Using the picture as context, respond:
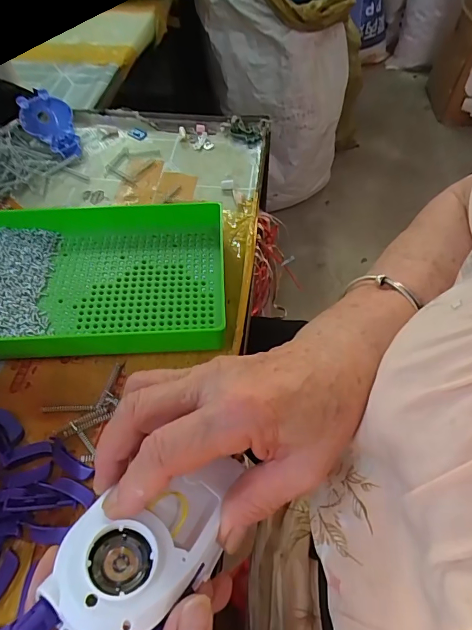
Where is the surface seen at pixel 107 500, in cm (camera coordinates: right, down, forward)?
(-6.0, 8.7, 19.2)

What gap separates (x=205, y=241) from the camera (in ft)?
1.310

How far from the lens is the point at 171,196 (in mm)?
450

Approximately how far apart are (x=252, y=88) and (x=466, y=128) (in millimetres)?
1108

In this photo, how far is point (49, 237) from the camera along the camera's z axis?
1.295ft

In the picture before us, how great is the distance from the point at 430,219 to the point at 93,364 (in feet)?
0.957

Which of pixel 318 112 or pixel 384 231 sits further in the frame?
pixel 384 231

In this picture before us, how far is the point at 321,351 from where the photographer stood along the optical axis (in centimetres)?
21.8

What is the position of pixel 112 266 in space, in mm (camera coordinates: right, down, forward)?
(-115, -44, 381)

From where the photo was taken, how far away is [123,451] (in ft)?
0.655

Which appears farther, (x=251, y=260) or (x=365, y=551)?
(x=251, y=260)

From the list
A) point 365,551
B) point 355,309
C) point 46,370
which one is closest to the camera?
point 365,551

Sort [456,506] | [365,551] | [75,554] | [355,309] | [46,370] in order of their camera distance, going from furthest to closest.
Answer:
[46,370]
[355,309]
[365,551]
[75,554]
[456,506]

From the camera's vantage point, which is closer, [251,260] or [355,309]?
[355,309]

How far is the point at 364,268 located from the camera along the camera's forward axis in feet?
4.392

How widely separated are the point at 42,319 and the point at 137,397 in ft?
0.622

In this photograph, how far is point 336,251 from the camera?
1.368 meters

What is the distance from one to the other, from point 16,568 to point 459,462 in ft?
0.861

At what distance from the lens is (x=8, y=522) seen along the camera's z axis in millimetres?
264

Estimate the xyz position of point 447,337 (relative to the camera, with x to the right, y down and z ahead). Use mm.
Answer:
(93, 10, 180)

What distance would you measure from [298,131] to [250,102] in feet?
0.502

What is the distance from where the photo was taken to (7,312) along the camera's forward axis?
345 mm

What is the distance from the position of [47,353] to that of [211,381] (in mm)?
192
